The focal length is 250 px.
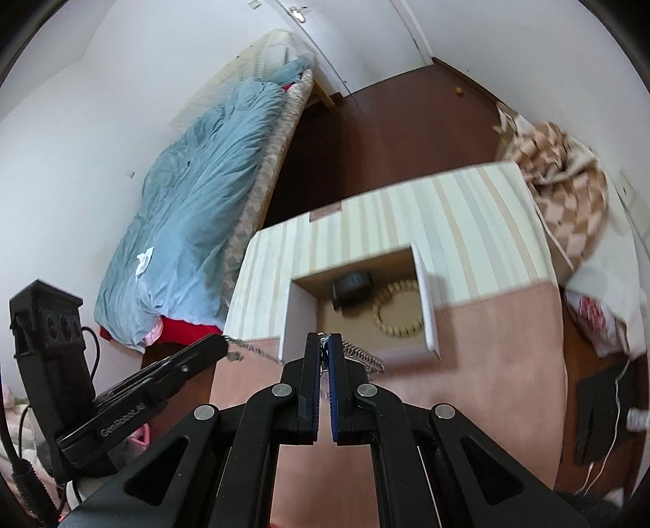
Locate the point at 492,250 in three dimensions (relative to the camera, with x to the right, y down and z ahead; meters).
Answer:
(0.222, -0.034, 0.274)

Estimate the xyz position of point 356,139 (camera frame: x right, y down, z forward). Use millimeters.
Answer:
(213, -869, 1405)

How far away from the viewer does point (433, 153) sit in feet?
3.31

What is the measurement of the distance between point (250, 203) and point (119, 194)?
187.6cm

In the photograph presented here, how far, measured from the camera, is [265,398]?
0.07 metres

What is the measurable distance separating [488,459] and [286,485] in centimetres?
35.0

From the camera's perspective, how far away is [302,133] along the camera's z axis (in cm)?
189.8

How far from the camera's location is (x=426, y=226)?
34.7 centimetres

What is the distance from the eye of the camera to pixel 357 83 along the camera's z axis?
1.76 metres

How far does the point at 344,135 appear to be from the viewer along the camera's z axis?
151.3 centimetres

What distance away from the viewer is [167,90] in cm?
158.0

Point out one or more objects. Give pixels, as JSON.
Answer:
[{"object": "checkered cloth", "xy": [569, 187]}, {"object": "chain", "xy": [362, 353]}, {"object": "gold beaded bracelet", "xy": [398, 315]}]

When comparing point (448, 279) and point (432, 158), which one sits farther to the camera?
point (432, 158)

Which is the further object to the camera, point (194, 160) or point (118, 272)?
point (194, 160)

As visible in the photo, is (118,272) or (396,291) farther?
(118,272)

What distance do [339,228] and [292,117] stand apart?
3.192 ft

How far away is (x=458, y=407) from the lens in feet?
0.71

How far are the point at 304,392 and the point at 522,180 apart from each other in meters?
0.44
